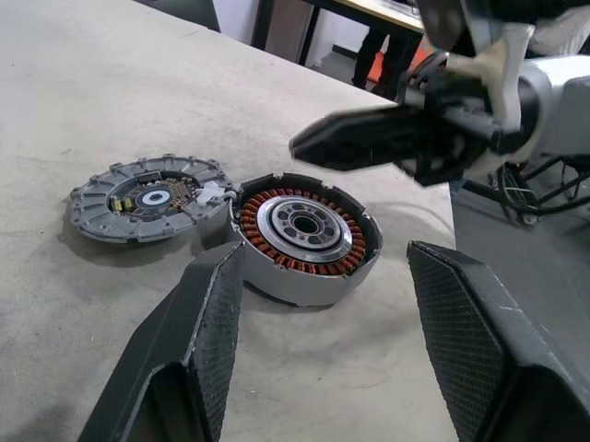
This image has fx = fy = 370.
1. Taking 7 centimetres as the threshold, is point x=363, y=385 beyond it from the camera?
Yes.
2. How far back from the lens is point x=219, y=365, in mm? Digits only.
74
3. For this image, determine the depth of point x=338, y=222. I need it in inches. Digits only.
8.8
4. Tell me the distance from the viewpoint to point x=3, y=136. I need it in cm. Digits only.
23.6
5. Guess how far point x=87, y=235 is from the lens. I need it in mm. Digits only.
181
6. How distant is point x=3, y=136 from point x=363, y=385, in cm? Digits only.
26.8
